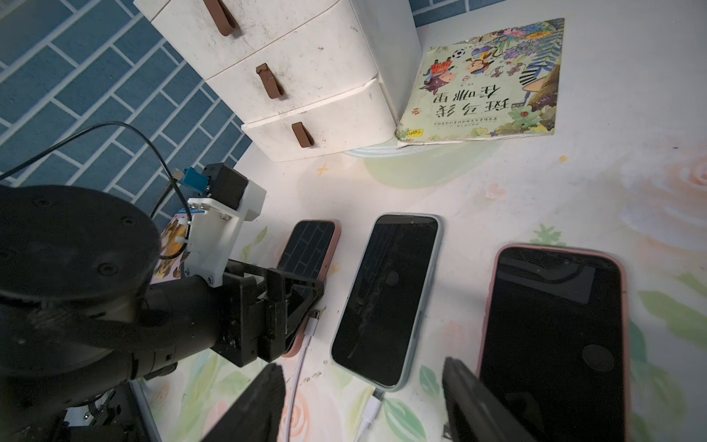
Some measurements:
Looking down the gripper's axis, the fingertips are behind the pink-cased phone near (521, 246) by 11cm.
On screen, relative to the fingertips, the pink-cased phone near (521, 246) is higher.
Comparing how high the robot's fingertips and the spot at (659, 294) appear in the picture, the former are lower.
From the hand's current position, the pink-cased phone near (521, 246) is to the right.
